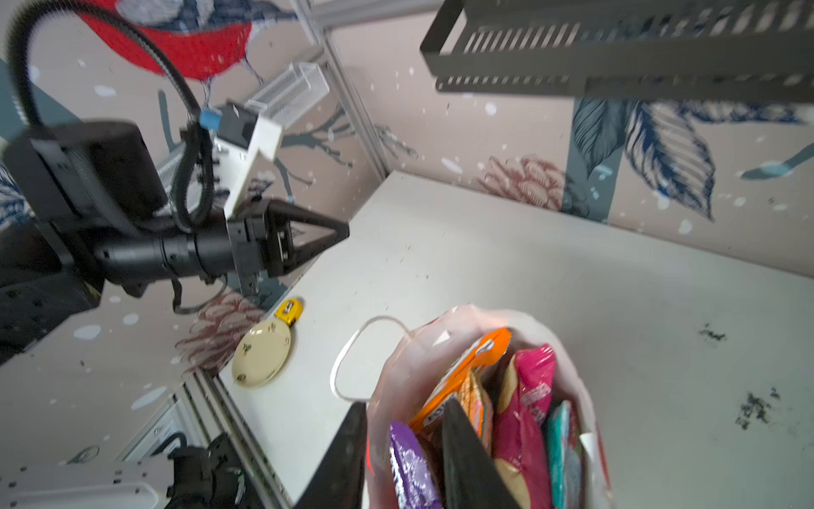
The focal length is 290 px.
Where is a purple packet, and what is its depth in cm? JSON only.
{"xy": [413, 462], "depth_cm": 23.3}
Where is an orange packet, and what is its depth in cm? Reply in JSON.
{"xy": [487, 348], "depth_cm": 29.1}
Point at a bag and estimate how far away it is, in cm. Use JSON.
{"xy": [430, 347], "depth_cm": 30.6}
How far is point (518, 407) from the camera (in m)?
0.261
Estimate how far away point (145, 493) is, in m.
0.378
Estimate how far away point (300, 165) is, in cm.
75.9
